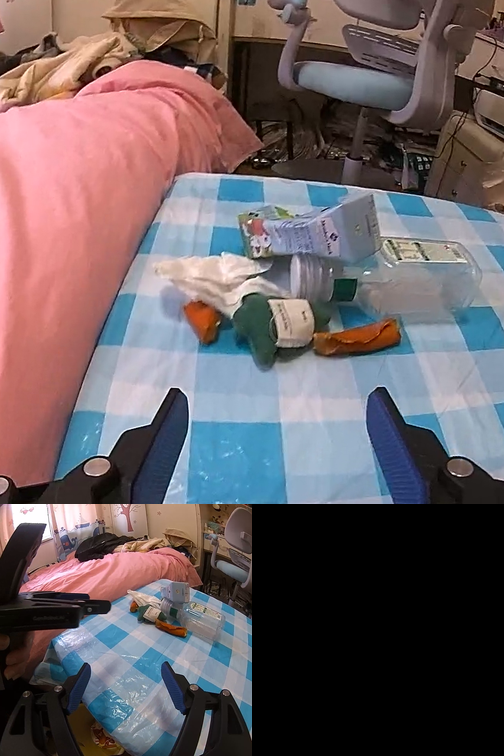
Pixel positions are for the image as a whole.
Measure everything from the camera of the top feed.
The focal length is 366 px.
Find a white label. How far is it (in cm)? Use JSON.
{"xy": [278, 324], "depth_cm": 25.1}
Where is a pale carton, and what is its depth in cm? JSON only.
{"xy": [336, 230], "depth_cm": 24.3}
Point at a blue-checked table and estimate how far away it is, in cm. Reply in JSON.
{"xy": [278, 451], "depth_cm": 20.8}
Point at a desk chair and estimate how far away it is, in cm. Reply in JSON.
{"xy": [394, 43], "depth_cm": 60.9}
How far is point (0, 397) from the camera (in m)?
0.164
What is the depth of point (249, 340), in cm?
25.3
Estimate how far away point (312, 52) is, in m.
1.032
